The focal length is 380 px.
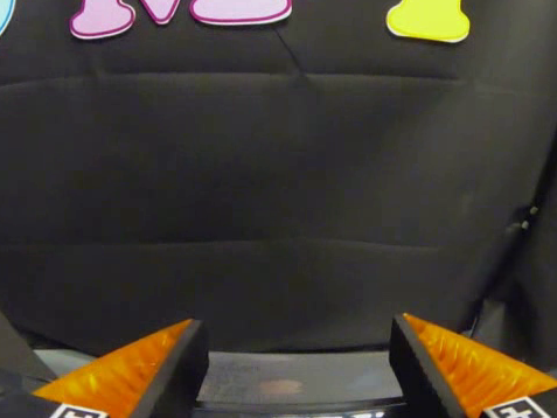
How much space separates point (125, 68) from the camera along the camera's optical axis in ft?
1.76

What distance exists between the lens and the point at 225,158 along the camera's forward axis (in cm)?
64.5

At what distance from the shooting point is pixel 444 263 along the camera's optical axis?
85.8cm

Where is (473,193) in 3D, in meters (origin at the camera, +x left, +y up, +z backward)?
(-0.416, 0.032, -0.744)

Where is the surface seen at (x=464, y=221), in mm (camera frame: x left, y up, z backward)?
(-413, -38, -785)

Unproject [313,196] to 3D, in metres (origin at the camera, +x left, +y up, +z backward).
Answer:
(-0.065, 0.026, -0.706)

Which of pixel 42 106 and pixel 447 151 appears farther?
pixel 447 151

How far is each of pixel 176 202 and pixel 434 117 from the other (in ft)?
1.66

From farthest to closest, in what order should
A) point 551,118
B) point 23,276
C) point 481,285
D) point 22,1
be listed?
point 481,285 > point 23,276 > point 551,118 > point 22,1

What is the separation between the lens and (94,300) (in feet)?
2.72

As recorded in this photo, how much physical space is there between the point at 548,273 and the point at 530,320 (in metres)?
0.17

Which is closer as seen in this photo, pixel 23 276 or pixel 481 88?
pixel 481 88

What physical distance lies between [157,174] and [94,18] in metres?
0.33

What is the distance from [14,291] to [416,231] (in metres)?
1.00

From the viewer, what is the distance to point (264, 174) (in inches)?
26.39

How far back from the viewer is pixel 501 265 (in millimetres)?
905

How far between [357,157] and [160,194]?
14.38 inches

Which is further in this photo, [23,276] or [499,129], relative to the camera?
[23,276]

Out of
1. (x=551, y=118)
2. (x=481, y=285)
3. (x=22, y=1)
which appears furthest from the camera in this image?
(x=481, y=285)

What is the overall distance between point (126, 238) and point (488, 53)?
2.650 feet

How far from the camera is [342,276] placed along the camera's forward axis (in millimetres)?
839

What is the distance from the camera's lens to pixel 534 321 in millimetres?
801

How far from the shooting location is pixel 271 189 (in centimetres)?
68.9
